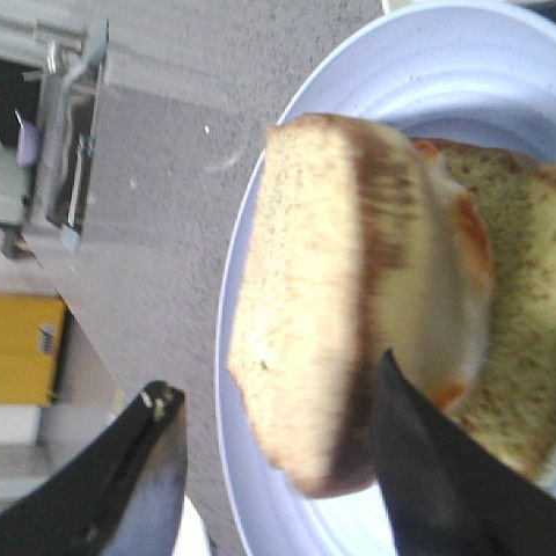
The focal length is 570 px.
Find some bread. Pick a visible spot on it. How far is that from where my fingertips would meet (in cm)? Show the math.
Where the fingertips would meet: pixel (277, 421), depth ≈ 11.7 cm
Bread: pixel (367, 261), depth ≈ 13.5 cm
Ahead = object depth - fingertip depth = 13.5 - 11.7 = 1.8 cm
Right of the fingertips ≈ 2.2 cm
Down from the fingertips ≈ -3.3 cm
Distance = sqrt(ahead^2 + right^2 + down^2) = sqrt(1.8^2 + 2.2^2 + (-3.3)^2) = 4.4 cm
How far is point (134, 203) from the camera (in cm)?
62.8
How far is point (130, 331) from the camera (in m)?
0.580
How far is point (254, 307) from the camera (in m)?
0.162
